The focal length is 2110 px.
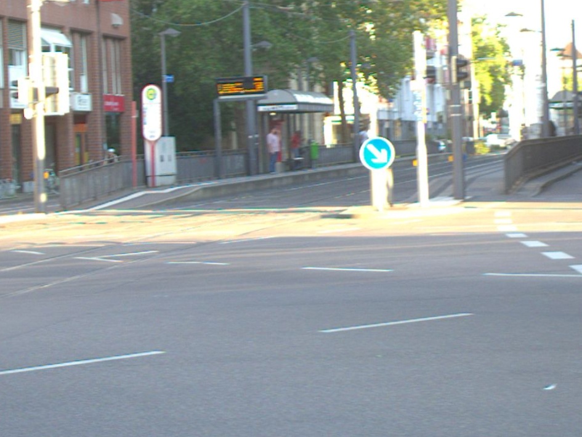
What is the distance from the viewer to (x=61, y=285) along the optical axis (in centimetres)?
2408

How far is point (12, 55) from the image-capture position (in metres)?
75.5

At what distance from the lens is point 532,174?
51321mm

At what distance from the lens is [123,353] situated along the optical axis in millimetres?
15507

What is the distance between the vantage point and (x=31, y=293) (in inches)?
909

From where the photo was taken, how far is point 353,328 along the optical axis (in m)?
16.7

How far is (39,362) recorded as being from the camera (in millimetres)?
15226

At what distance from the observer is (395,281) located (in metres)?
22.2
